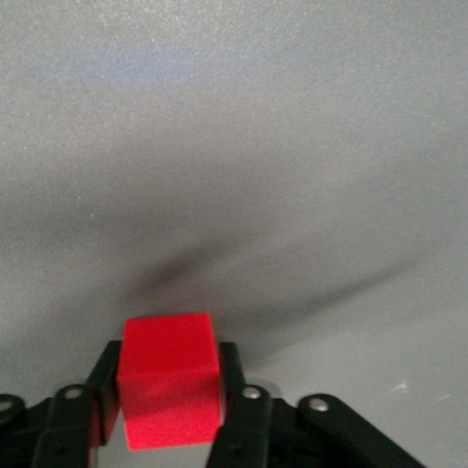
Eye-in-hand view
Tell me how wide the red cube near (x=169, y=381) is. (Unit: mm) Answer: 36
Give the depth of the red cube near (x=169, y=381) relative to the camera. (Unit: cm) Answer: 12.9
